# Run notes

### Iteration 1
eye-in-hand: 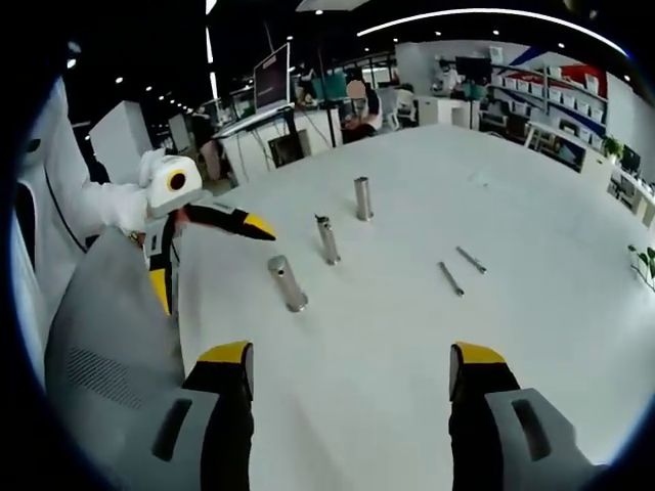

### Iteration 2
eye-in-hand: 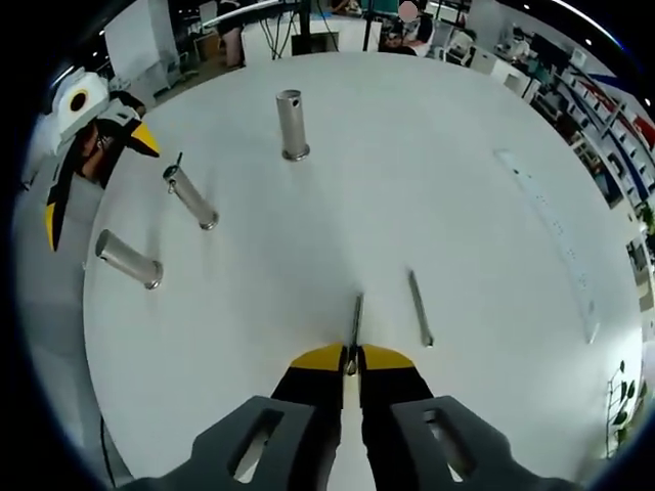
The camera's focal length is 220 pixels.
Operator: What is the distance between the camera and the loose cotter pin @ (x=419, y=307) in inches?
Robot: 5.3
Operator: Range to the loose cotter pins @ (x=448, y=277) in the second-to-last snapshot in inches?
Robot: 8.7
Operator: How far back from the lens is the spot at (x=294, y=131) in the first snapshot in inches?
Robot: 32.9
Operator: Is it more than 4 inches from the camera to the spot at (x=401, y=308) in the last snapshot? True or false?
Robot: true
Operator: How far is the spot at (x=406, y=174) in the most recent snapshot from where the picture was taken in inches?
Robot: 7.2
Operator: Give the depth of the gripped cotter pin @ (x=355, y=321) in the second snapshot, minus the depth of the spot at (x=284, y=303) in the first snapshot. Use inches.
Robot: -4.1
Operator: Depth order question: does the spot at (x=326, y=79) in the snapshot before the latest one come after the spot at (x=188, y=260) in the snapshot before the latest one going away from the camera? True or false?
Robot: true
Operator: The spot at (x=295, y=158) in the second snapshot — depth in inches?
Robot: 7.2
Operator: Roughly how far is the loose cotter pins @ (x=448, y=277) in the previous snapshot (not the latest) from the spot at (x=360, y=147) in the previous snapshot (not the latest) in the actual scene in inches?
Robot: 21.6
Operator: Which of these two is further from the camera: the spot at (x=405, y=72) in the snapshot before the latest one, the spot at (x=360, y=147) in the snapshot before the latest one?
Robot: spot at (x=405, y=72) in the snapshot before the latest one
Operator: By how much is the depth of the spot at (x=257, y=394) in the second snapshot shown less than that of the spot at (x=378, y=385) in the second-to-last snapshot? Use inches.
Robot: 1.9
